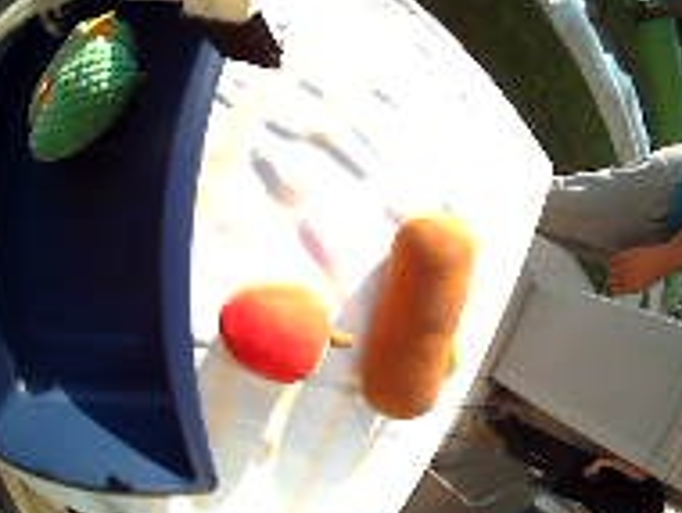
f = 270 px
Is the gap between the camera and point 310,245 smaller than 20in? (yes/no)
Yes

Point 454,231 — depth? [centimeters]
About 21cm

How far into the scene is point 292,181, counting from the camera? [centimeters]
About 23cm

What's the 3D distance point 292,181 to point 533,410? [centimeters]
About 203cm

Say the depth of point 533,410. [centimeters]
About 133cm

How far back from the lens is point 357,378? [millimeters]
About 283mm

